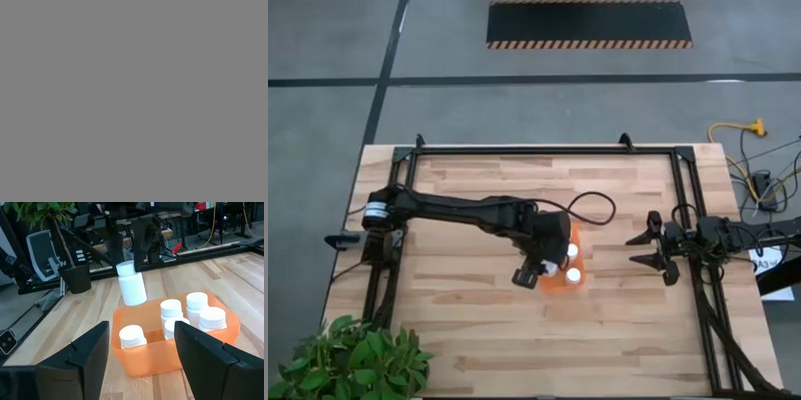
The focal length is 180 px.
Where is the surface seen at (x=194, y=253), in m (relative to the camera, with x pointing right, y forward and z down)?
(0.265, 0.759, -0.202)

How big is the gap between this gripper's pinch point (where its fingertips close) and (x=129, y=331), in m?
0.160

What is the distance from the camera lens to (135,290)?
293 millimetres

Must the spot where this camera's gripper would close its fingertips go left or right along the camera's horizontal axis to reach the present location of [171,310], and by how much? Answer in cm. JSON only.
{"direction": "right", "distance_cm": 4.8}

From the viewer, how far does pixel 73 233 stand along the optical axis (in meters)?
0.689

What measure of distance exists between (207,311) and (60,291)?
0.588 metres

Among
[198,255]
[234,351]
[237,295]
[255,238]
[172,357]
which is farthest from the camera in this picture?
[255,238]

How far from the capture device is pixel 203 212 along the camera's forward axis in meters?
3.416

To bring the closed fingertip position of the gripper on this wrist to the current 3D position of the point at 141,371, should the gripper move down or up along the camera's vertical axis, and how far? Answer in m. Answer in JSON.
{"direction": "down", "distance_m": 0.088}

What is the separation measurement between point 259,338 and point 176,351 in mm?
159

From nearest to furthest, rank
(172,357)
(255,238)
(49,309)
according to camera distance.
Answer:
1. (172,357)
2. (49,309)
3. (255,238)

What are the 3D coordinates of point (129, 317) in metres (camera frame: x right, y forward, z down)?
(-0.006, 0.356, 0.032)

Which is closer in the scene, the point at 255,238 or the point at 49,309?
the point at 49,309

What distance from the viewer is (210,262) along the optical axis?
670 mm

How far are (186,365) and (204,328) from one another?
19.2cm

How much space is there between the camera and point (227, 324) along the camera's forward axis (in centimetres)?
26.2

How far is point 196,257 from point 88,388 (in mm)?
734

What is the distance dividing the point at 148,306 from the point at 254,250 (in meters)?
0.563

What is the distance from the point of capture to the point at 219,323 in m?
0.253

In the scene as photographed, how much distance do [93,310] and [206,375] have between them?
46.9 cm

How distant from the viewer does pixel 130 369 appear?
26.5 cm

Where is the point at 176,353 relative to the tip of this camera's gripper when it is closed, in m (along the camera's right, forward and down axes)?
(0.054, 0.142, 0.055)

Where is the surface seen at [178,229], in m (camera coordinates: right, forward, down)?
(0.945, 3.590, -1.443)

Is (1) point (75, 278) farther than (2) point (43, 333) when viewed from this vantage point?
Yes

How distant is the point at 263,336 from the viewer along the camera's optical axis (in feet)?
0.982

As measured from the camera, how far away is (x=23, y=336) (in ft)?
1.519
